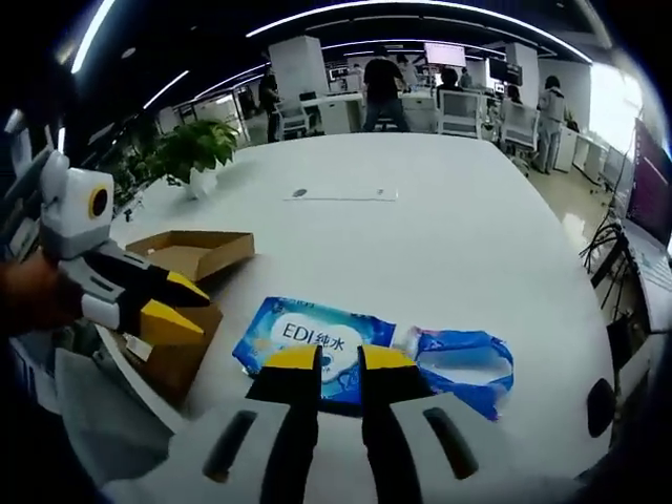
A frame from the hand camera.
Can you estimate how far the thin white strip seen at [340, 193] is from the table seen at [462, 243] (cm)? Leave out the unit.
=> 31.1
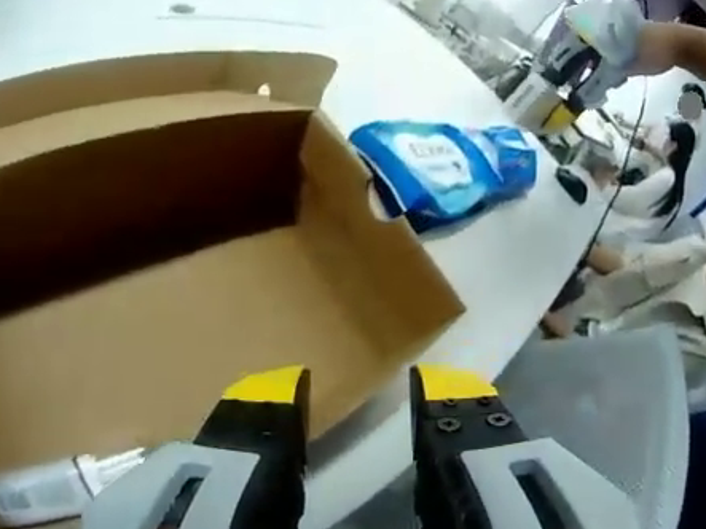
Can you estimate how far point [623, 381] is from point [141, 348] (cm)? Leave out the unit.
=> 33.7
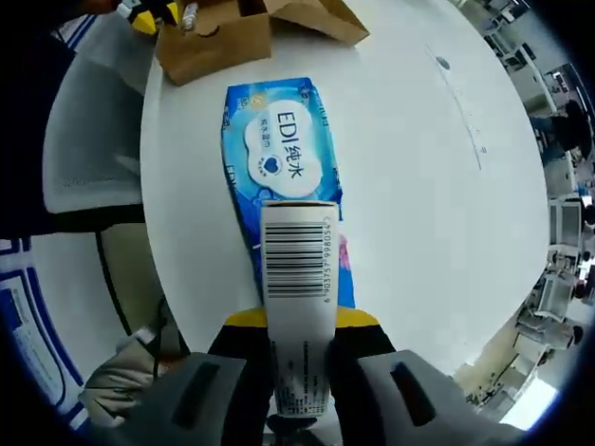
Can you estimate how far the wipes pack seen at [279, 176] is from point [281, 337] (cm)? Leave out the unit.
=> 15.6
